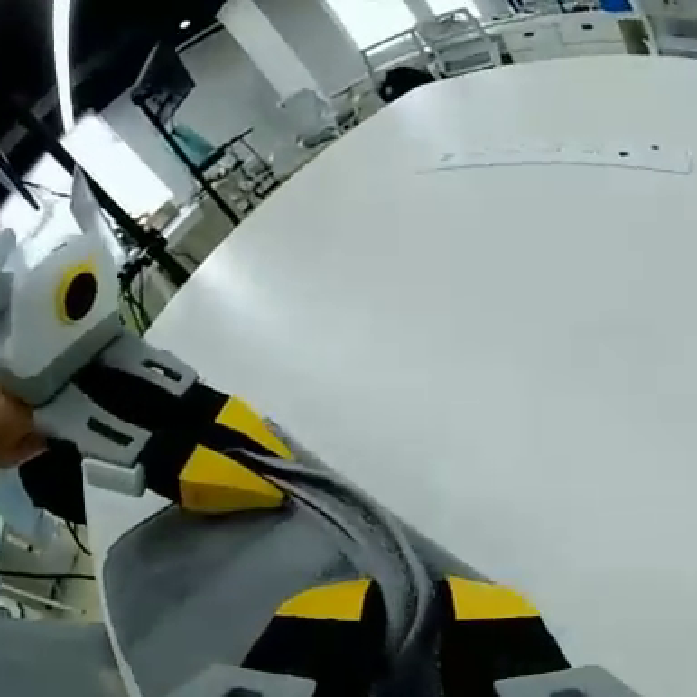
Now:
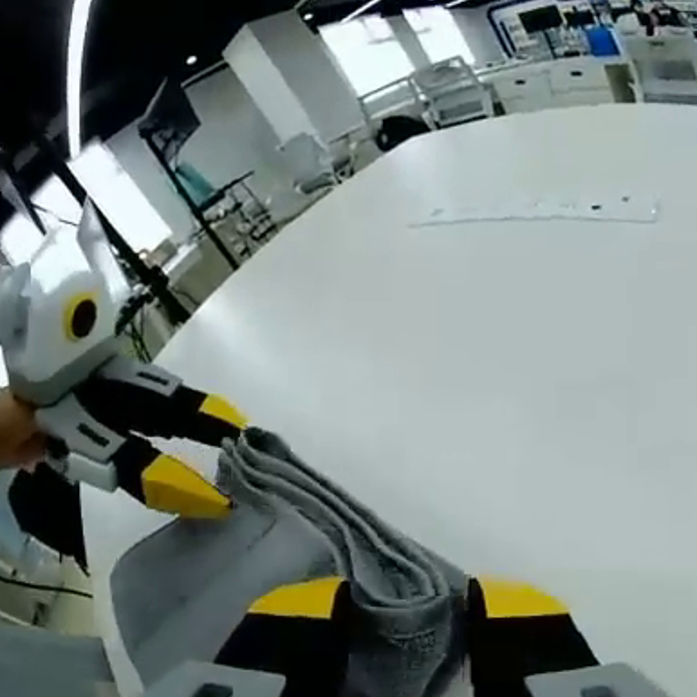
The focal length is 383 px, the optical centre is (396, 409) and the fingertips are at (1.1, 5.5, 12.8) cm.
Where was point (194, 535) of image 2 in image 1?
[191, 526]
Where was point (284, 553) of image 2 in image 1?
[295, 549]
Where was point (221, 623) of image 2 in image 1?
[228, 623]
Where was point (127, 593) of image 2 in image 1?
[119, 587]
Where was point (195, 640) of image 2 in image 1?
[198, 639]
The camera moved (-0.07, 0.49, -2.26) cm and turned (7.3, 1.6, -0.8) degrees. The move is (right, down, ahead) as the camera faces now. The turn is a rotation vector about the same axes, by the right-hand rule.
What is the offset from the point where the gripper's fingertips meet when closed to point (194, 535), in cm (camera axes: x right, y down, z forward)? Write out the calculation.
In image 1: (191, 526)
Lens distortion: too large to triangulate
Estimated depth ≈ 18.8 cm
Right of the camera ≈ -11.6 cm
Down from the camera ≈ 7.2 cm
From the fingertips = (right, down, depth) − fingertips = (-11.6, 7.2, 18.8) − (1.1, 5.5, 12.8) = (-12.7, 1.7, 6.0) cm
Between the fingers? no
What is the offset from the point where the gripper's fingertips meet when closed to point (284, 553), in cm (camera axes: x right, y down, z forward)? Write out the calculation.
In image 1: (295, 549)
Lens distortion: too large to triangulate
Estimated depth ≈ 16.3 cm
Right of the camera ≈ -5.2 cm
Down from the camera ≈ 6.7 cm
From the fingertips = (right, down, depth) − fingertips = (-5.2, 6.7, 16.3) − (1.1, 5.5, 12.8) = (-6.3, 1.2, 3.5) cm
Between the fingers? no
